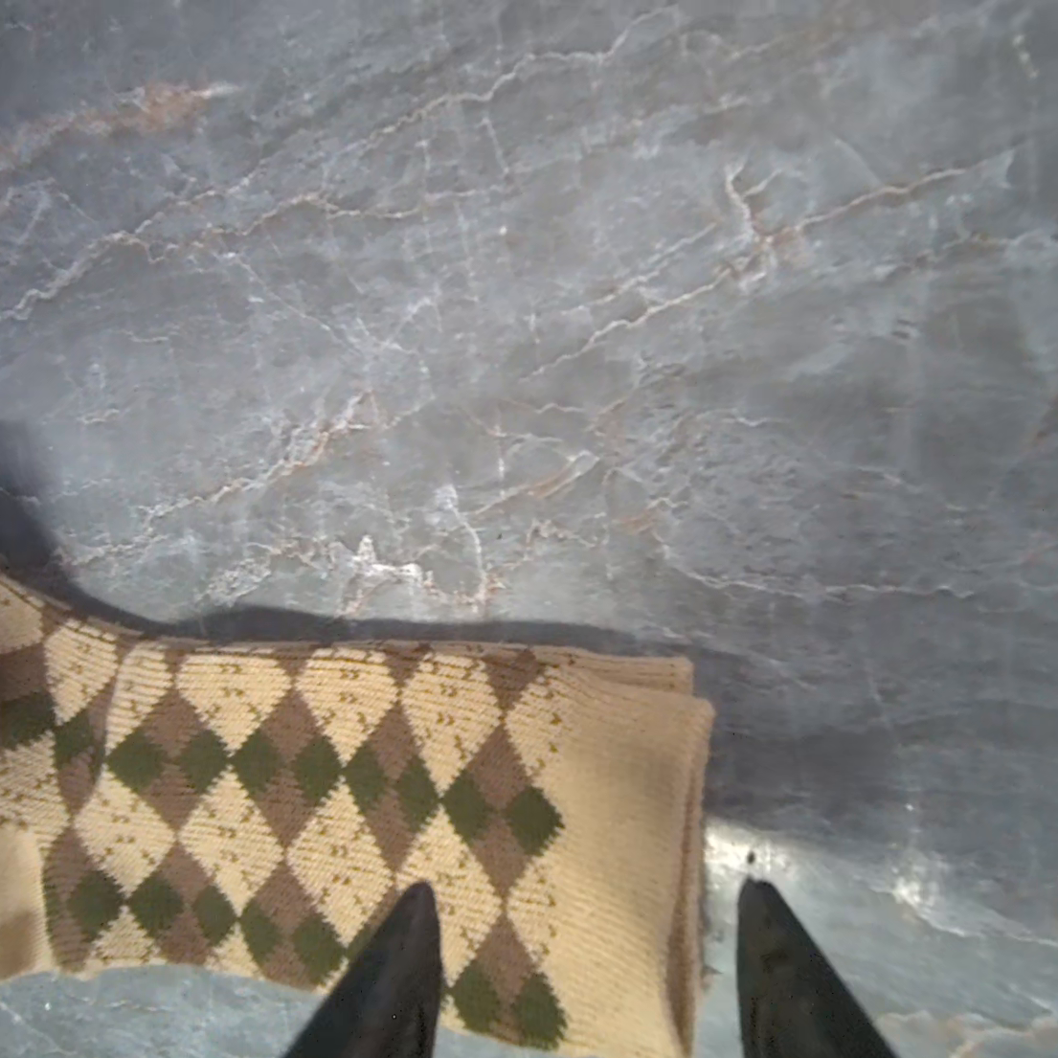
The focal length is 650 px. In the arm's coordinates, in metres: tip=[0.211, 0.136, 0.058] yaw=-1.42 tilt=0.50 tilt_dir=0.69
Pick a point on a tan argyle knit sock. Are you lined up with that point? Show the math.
Tan argyle knit sock: at (33, 787)
Where the gripper would land: (633, 823)
Gap right in the picture ≈ -0.165 m
Gap up in the picture ≈ -0.011 m, ignoring height (the point only appears above the landing spot because of the viewpoint)
Picture right, in the arm's axes = (cos(yaw), sin(yaw)) = (cos(-1.42), sin(-1.42)) = (0.150, -0.989)
Picture up, in the arm's axes = (-sin(yaw), cos(yaw)) = (0.989, 0.150)
Move = gap right × picture right + gap up × picture up = -0.165 × (0.150, -0.989) + (-0.011) × (0.989, 0.150) = (-0.036, 0.162) m
New position = tip + move = (0.211, 0.136) + (-0.036, 0.162) = (0.175, 0.298) m
Distance to move = √((-0.036)² + 0.162²) = 0.166 m
Lined up (within 0.02 m)? 0.166 ≥ 0.02, so no
